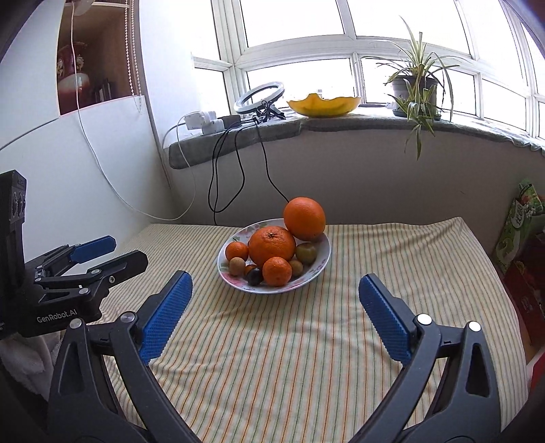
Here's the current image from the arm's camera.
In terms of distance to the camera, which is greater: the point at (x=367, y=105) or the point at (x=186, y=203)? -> The point at (x=367, y=105), by depth.
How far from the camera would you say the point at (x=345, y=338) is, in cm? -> Looks like 20.2 cm.
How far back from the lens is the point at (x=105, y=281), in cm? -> Looks like 10.2 cm.
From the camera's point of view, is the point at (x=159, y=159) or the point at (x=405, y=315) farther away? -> The point at (x=159, y=159), it's more distant.
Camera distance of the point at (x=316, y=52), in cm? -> Around 88.5 cm.
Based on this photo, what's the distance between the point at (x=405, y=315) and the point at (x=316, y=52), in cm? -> They're about 125.8 cm apart.
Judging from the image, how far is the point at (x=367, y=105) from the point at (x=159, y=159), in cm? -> Somewhere around 106.8 cm.
